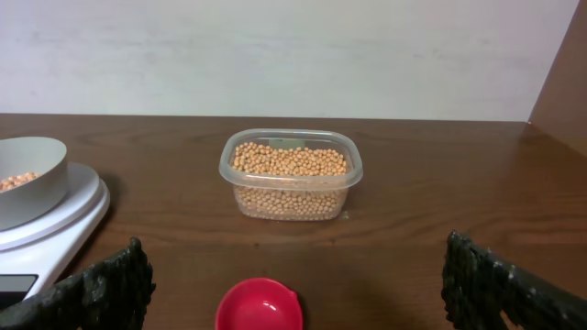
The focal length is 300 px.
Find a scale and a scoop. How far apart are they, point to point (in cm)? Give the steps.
Scale: at (41, 243), depth: about 28.0 cm
Scoop: at (260, 305), depth: about 23.8 cm
Offset in the image plane: about 21.6 cm
Depth offset = 28.0 - 23.8 = 4.2 cm
Straight-line distance = sqrt(offset in the image plane^2 + depth offset^2) = sqrt(21.6^2 + 4.2^2) = 22.0 cm
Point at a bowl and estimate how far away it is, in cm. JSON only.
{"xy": [33, 154], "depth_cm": 33.0}
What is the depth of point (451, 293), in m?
0.09
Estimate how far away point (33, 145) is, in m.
0.33
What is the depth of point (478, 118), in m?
0.64
